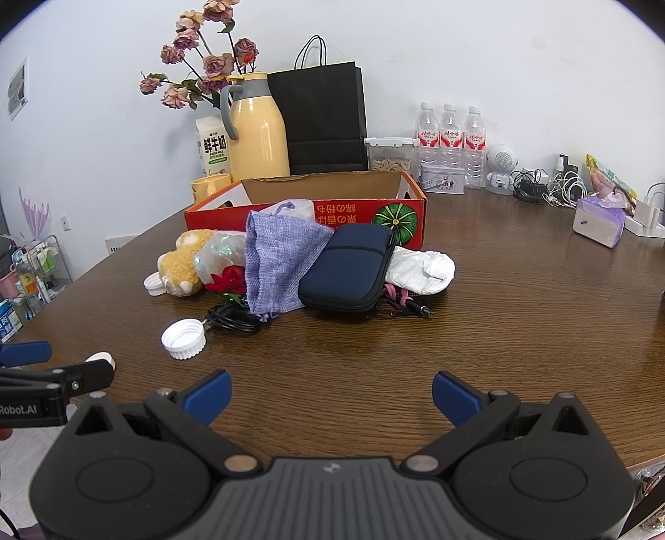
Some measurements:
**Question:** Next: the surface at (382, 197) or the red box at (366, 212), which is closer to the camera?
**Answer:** Looks like the red box at (366, 212).

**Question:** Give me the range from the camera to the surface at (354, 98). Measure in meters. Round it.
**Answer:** Maybe 0.61 meters.

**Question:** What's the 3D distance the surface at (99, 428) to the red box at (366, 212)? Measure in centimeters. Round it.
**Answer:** The distance is about 35 centimeters.

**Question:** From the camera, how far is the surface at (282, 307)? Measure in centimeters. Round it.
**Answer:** The depth is 28 centimeters.

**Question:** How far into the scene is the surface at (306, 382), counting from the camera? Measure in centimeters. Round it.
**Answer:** Close to 22 centimeters.

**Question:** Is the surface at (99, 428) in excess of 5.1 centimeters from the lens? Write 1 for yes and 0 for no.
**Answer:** 1

